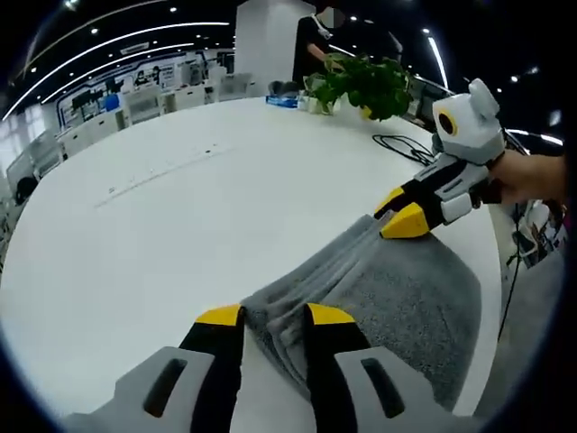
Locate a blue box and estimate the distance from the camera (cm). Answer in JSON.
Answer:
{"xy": [284, 102], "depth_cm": 70.9}

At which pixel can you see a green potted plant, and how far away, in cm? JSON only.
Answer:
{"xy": [365, 86], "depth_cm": 44.8}

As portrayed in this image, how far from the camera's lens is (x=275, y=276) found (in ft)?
0.530

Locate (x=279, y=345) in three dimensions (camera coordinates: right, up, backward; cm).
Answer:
(-0.2, -8.1, -10.3)

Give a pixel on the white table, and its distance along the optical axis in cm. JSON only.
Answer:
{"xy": [180, 207], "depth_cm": 21.4}

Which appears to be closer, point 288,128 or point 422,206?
point 422,206

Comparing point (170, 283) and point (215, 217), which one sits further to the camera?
point (215, 217)

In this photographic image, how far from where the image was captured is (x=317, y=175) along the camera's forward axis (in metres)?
0.297

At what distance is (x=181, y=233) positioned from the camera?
18.5 cm

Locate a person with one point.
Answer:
(311, 45)

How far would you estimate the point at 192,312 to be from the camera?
0.419 feet

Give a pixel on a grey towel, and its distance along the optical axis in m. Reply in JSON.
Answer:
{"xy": [406, 298], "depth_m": 0.119}

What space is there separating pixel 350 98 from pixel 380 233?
0.503 m

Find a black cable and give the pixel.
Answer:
(401, 144)

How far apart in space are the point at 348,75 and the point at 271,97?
40.1cm

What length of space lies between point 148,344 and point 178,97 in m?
2.633

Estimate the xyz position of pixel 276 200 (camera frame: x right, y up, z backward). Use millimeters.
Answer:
(-9, 24, -239)

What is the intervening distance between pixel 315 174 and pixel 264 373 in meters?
0.275

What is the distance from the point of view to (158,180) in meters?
0.255

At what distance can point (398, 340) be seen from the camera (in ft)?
0.313

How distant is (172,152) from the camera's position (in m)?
0.332

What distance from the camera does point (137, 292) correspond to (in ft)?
0.419

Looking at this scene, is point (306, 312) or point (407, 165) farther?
point (407, 165)
